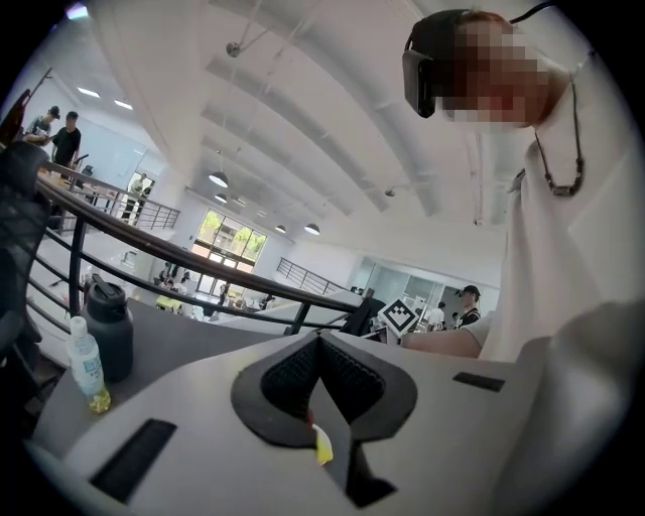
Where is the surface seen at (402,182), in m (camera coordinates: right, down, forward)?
(1.584, -1.463, 2.574)

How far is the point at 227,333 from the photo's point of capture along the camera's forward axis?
0.596 meters

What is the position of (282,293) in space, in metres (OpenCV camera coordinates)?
(-0.226, 0.211, 0.873)

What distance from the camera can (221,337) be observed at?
0.549 m

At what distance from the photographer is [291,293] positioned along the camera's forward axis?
0.902 m

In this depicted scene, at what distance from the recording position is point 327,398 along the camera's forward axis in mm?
660

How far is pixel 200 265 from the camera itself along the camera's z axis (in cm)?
61.2

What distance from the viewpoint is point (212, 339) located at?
0.504 meters

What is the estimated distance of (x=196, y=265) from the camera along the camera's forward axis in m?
0.601

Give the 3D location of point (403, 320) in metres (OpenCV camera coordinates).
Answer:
(0.173, 0.132, 0.282)

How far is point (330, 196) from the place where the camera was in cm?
364.8

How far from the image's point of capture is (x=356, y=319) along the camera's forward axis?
4.555 ft
